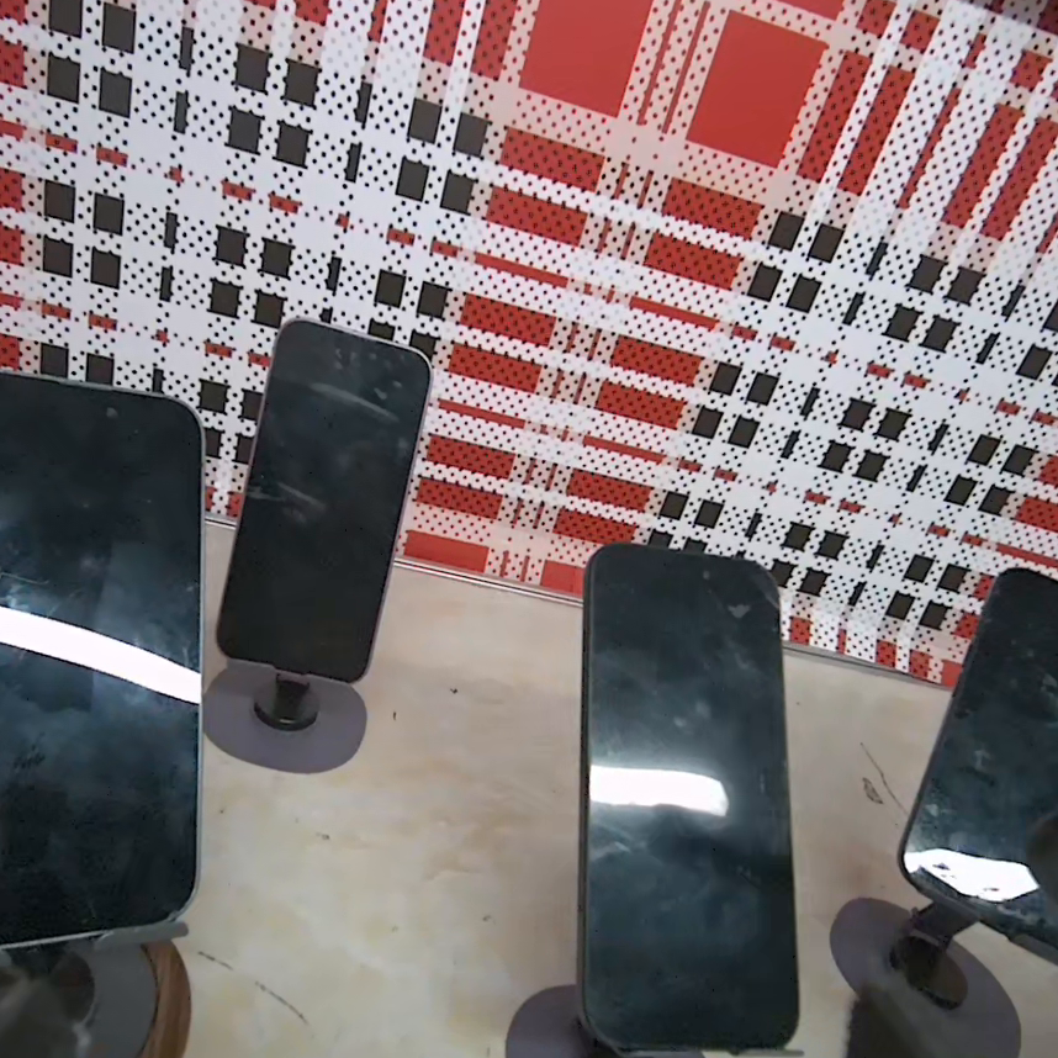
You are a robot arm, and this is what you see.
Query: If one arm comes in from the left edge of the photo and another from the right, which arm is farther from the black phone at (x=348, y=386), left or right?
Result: Right.
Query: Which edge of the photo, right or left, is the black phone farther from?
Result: Right.
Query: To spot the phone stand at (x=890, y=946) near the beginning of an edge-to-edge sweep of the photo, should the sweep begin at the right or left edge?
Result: Right.
